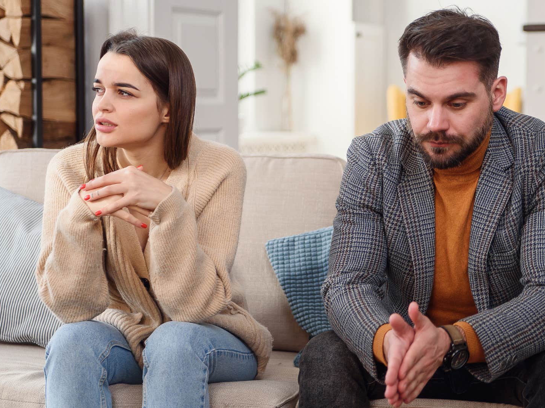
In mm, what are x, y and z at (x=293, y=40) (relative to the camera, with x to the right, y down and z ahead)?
(189, -1462, 6373)

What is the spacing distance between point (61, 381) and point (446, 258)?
78 cm

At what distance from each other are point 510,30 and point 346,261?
5.13 metres

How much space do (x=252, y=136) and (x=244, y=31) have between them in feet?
3.15

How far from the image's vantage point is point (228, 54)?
331cm

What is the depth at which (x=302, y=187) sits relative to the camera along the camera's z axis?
1917 millimetres

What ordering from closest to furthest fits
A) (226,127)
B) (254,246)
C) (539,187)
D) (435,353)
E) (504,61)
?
(435,353)
(539,187)
(254,246)
(226,127)
(504,61)

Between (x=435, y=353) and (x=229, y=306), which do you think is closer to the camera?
(x=435, y=353)

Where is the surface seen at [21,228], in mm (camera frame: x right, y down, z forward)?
(-662, 65, 1911)

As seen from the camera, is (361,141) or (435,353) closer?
(435,353)

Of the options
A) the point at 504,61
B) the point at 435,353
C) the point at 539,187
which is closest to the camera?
the point at 435,353

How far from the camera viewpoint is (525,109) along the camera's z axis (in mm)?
3268

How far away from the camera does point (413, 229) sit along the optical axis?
1.44 m

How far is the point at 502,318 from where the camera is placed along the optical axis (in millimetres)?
1256

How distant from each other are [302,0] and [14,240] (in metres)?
4.97

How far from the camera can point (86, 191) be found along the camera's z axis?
4.48 ft

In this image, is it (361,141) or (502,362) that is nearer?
(502,362)

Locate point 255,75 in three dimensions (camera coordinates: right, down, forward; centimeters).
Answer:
(-15, -111, 617)

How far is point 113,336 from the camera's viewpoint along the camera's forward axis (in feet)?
4.61

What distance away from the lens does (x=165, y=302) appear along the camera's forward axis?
1.39 metres

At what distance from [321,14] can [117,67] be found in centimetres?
510

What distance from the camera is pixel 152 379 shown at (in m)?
1.30

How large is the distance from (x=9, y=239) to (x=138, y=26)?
139 cm
